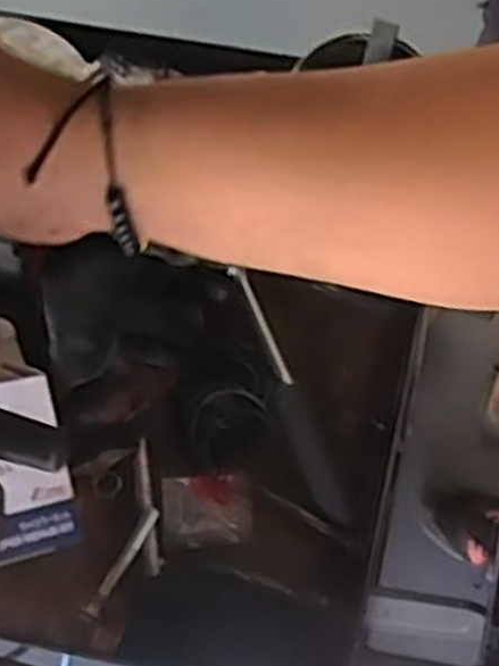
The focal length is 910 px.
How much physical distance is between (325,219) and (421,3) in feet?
5.63

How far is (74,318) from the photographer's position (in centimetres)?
61.5

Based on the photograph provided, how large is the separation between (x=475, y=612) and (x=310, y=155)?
0.94 metres

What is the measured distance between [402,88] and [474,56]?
33mm

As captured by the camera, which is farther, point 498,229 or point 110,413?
point 110,413

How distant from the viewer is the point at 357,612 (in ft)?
1.89

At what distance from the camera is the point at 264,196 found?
32.9 centimetres

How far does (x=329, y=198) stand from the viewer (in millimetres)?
331

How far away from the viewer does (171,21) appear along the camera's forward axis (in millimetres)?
2043

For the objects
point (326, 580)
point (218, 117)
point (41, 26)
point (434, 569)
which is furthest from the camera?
point (434, 569)

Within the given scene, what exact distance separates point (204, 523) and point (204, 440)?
2.24 inches

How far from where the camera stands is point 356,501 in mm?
604

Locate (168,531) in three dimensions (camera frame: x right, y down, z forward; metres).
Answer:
(-0.055, 0.135, 0.613)

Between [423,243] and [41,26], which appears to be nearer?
[423,243]

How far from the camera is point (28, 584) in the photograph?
597 millimetres

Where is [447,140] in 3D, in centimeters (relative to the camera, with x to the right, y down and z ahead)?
(7.1, -6.8, 32.7)

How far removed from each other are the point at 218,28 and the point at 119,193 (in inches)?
71.66

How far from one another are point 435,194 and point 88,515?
374mm

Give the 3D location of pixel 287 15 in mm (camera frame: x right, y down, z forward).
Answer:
(83, -661, 1977)

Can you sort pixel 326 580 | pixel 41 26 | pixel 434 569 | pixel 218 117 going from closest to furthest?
pixel 218 117
pixel 326 580
pixel 41 26
pixel 434 569

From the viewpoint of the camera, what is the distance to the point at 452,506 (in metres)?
1.35

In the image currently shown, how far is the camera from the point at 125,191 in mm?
328

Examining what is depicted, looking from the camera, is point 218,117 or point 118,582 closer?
point 218,117
